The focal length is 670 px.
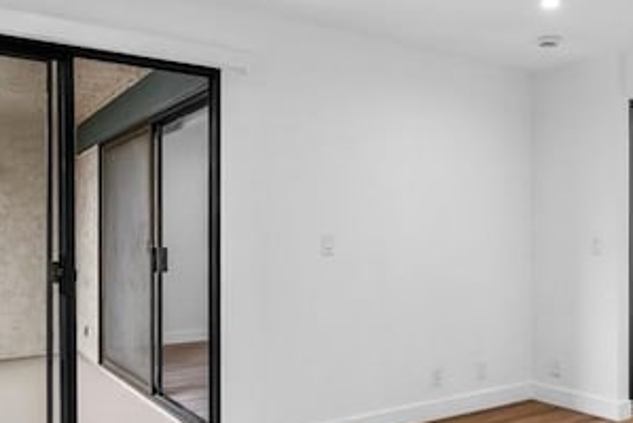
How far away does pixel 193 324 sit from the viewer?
14.2 feet

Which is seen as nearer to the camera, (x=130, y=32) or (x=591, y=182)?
(x=130, y=32)

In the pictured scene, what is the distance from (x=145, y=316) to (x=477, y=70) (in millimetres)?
2943

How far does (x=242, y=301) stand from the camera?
12.8ft

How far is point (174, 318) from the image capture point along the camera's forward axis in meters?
4.57

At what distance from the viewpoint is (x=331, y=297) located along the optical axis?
13.8ft

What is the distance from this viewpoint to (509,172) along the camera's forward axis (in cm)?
503

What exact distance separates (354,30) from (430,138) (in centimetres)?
91

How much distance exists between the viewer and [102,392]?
192 inches

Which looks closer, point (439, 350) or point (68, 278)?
point (68, 278)

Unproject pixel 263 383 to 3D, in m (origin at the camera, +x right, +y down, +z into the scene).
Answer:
(-0.29, 1.01, 3.96)

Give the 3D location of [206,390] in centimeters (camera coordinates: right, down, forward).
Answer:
(-65, 109, 418)

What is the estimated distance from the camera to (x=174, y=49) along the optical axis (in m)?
3.67

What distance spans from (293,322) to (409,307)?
35.0 inches

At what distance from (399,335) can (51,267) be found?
216cm

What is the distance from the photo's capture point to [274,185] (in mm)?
4028

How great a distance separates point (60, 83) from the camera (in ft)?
11.6

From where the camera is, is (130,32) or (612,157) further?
(612,157)

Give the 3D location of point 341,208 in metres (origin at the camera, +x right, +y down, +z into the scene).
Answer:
(0.18, -0.02, 4.25)

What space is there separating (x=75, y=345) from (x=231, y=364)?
824 millimetres

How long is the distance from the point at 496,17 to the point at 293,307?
6.96 ft
